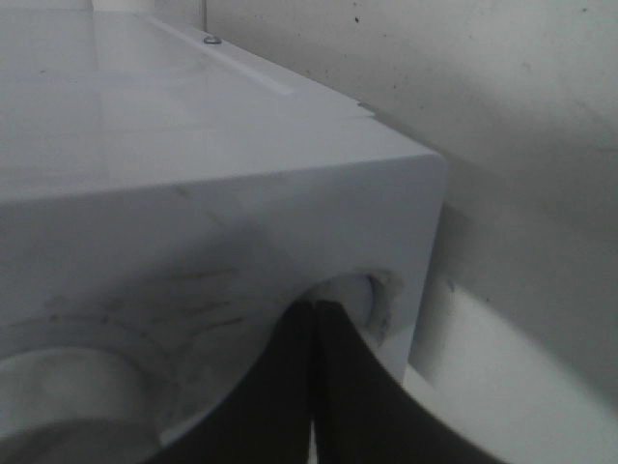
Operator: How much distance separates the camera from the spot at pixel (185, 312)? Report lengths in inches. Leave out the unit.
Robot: 3.8
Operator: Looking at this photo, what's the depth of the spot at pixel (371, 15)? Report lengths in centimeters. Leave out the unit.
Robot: 16.3
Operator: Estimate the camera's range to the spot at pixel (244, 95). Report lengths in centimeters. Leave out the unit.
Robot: 14.4
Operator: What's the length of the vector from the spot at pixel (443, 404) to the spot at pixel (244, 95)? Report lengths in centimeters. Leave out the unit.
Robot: 11.6
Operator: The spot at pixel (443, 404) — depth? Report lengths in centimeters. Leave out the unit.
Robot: 15.8
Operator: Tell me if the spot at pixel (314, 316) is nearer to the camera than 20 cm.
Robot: Yep.
